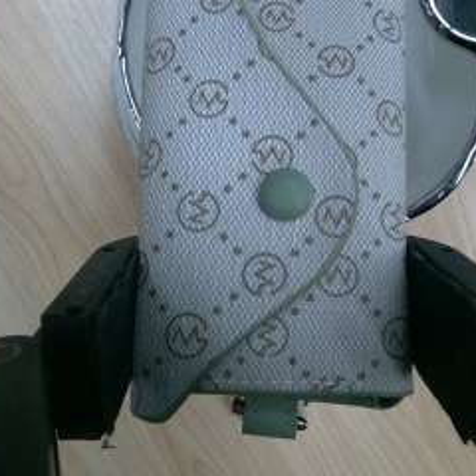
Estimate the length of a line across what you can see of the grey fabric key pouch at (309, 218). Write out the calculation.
True span: about 5.2 cm
Edges: (141, 218), (403, 218)
Apparent span = 403 - 141 = 262 px
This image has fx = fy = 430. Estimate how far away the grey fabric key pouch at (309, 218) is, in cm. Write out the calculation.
Distance = focal length * true span / apparent span = 430 * 5.2 / 262 = 8.5 cm
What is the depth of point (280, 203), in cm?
8.2
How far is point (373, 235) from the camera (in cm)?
8.4
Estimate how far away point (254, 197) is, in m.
0.08
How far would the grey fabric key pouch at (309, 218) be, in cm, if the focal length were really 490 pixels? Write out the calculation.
Distance = focal length * true span / apparent span = 490 * 5.2 / 262 = 9.7 cm
